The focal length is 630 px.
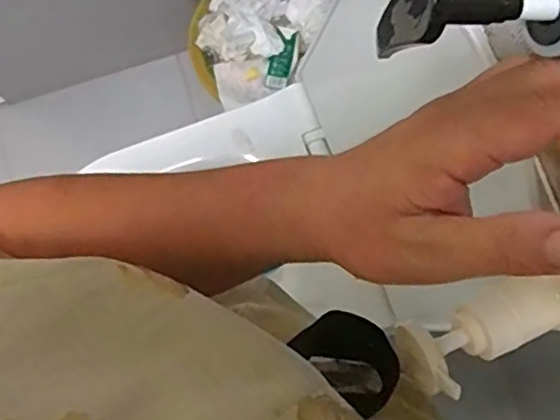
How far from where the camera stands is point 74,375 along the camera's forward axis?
22.9 cm

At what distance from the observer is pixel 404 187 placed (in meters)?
0.223

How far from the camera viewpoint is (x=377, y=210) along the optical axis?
0.231 meters

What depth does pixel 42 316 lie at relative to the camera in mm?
234

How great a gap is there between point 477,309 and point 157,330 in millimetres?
194

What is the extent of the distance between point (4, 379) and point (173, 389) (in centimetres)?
5.7

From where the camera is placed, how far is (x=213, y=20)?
1.072 meters

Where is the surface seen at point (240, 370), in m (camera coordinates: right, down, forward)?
(-0.015, 0.060, 0.242)

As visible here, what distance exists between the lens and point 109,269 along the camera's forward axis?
24.3 centimetres

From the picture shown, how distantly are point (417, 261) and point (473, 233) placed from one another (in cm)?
2.3

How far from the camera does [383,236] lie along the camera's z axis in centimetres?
23.0

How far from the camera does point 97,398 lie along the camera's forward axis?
0.728 feet

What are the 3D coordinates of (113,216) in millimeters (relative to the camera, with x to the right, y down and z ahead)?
(-79, 2, 299)

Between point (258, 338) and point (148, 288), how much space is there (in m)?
0.048

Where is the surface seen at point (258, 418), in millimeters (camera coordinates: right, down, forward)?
(-8, 75, 233)

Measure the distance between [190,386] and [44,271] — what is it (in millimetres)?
69

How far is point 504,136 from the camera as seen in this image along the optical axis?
0.210 meters
